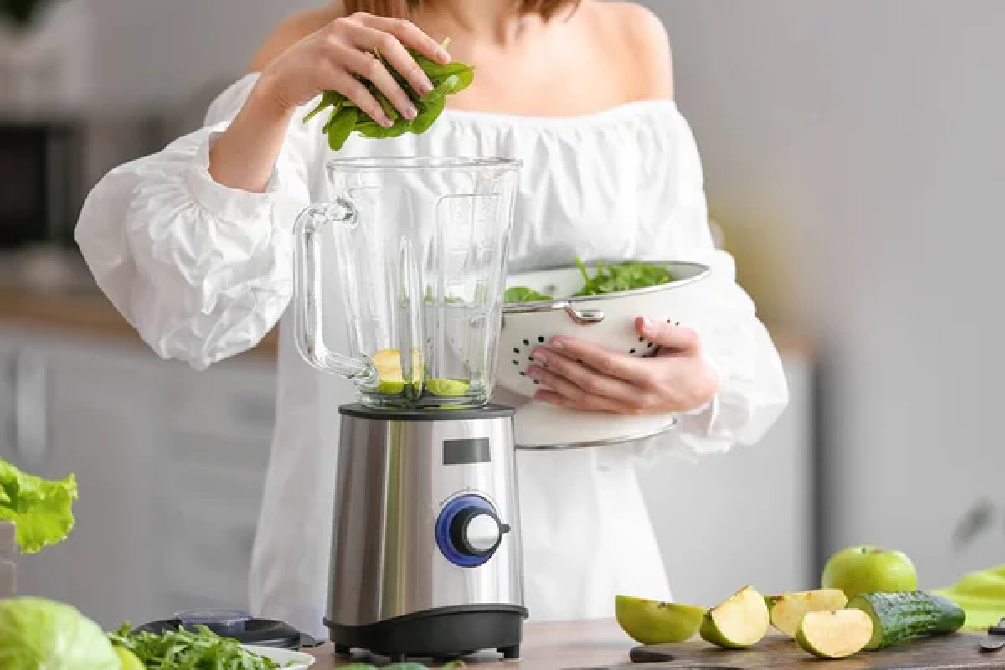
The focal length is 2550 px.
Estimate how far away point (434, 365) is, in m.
1.986
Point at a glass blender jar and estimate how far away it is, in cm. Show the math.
Location: (409, 275)
Edge pixels: (399, 406), (419, 158)
Span in pixels = √((419 − 399)² + (406 − 158)²) = 249 px
True span ≈ 19.4 cm
Depth = focal length × true span ÷ span in pixels = 2550 × 19.4 ÷ 249 = 198.7 cm
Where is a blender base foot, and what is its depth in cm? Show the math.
Location: (438, 633)
Edge pixels: (332, 639), (521, 627)
Span in pixels = √((521 − 332)² + (639 − 627)²) = 189 px
True span ≈ 14.3 cm
Depth = focal length × true span ÷ span in pixels = 2550 × 14.3 ÷ 189 = 192.9 cm
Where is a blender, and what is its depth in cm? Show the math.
Location: (416, 404)
Edge pixels: (401, 158), (431, 655)
Span in pixels = √((431 − 401)² + (655 − 158)²) = 498 px
True span ≈ 38.1 cm
Depth = focal length × true span ÷ span in pixels = 2550 × 38.1 ÷ 498 = 195.1 cm
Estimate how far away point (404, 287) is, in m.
2.005
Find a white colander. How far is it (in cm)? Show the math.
Location: (595, 330)
Edge pixels: (516, 419), (687, 262)
Span in pixels = √((687 − 516)² + (419 − 262)²) = 232 px
True span ≈ 19.7 cm
Depth = focal length × true span ÷ span in pixels = 2550 × 19.7 ÷ 232 = 216.5 cm
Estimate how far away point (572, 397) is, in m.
2.174
